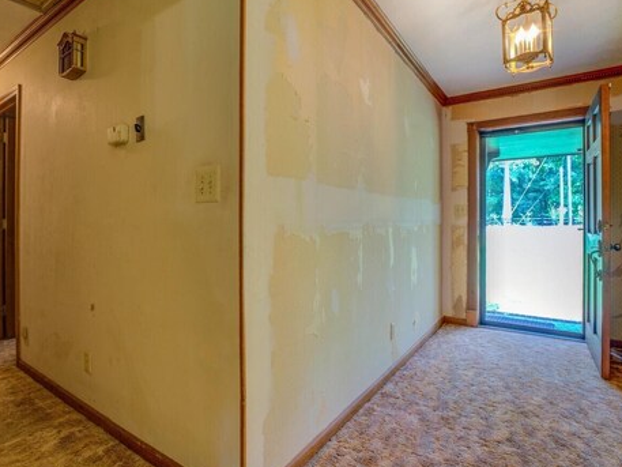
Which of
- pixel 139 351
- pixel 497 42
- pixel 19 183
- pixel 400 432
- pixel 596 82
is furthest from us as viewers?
pixel 596 82

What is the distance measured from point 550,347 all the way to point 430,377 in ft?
4.93

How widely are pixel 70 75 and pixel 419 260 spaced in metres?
3.01

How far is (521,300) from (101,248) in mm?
5319

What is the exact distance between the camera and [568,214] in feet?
19.6

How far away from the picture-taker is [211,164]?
4.74 feet

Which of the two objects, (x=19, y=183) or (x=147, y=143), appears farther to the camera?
(x=19, y=183)

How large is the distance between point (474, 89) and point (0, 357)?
16.7ft

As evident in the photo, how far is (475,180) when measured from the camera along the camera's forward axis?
4264 millimetres

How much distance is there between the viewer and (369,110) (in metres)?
2.51

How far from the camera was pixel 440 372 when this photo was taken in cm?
296

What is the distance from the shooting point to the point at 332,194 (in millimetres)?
2021

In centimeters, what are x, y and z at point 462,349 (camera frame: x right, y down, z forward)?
(131, 102, 351)

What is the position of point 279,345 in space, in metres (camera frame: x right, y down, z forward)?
(-0.14, 0.47, 1.59)

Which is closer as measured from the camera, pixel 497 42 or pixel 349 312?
pixel 349 312

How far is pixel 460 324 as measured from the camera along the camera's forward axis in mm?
4317

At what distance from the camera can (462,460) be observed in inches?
73.8

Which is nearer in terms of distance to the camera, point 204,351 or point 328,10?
point 204,351

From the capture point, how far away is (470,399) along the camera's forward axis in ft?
8.28

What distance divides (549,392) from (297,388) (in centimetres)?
193

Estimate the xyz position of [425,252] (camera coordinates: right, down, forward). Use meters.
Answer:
(1.04, 0.18, 3.66)

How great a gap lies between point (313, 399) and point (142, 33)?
6.47 ft

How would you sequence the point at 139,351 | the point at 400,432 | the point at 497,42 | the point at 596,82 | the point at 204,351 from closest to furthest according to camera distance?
the point at 204,351
the point at 139,351
the point at 400,432
the point at 497,42
the point at 596,82
